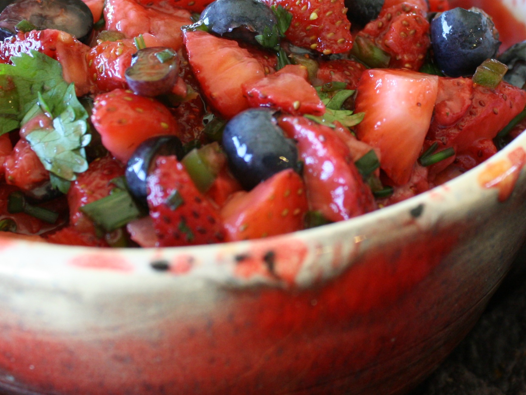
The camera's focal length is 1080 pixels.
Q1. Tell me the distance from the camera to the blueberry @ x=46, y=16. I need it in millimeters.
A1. 205

